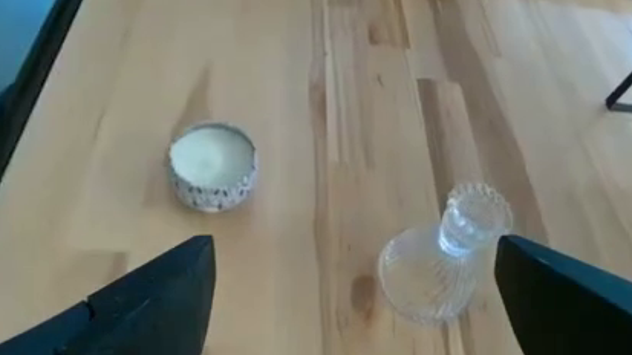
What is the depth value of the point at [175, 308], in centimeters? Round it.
8
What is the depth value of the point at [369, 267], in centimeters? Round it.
35
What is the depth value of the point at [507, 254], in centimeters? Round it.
10
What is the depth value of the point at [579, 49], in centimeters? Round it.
55
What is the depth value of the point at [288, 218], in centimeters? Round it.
36
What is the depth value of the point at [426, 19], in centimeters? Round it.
53
